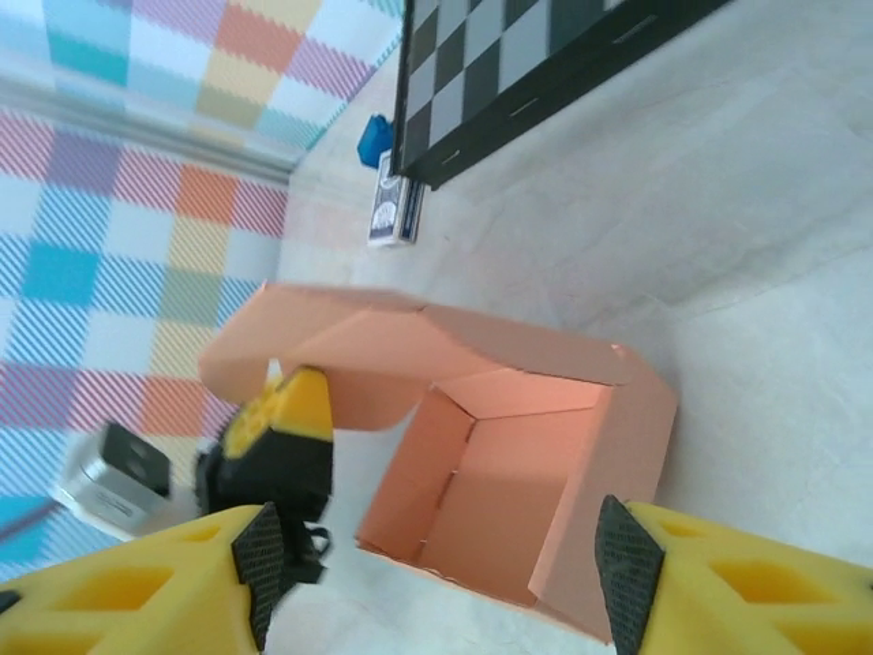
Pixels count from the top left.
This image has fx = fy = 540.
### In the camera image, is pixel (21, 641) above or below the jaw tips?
Below

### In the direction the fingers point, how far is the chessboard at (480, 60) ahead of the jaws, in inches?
12 in

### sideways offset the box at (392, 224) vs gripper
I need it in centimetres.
Left 4 cm

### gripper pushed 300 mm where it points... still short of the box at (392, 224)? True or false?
True

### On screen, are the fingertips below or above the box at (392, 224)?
Below

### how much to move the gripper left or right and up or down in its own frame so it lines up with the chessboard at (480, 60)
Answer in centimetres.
Right 3 cm, up 8 cm

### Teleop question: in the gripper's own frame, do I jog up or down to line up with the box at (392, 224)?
Down

